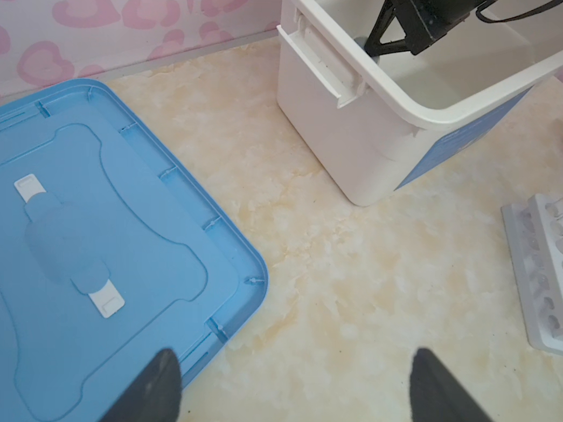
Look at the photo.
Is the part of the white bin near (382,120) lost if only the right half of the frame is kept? No
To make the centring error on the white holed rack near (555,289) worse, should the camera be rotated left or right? Left
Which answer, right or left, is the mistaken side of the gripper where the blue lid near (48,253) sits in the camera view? Right
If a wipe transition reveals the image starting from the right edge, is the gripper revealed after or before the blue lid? Before
